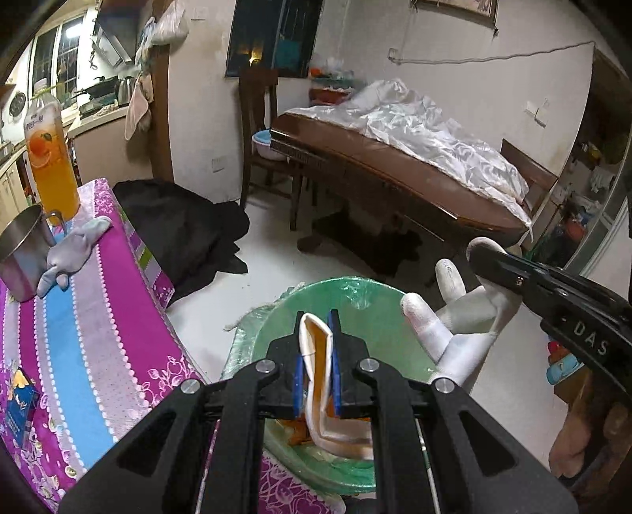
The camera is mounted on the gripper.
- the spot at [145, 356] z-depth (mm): 177
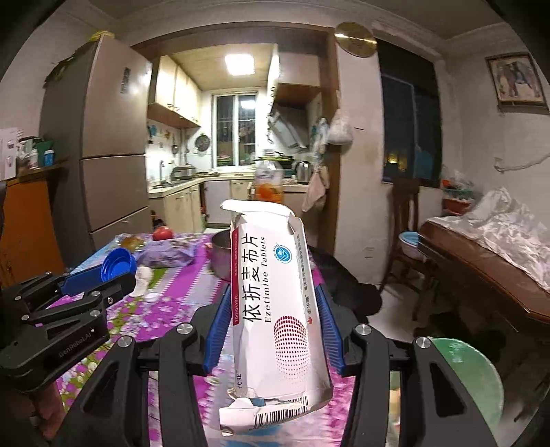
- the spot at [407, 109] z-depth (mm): 1313
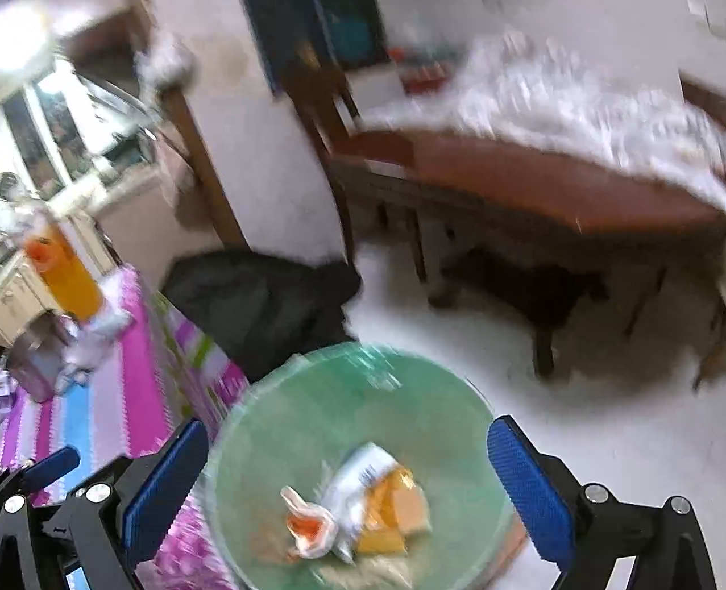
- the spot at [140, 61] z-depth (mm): 973
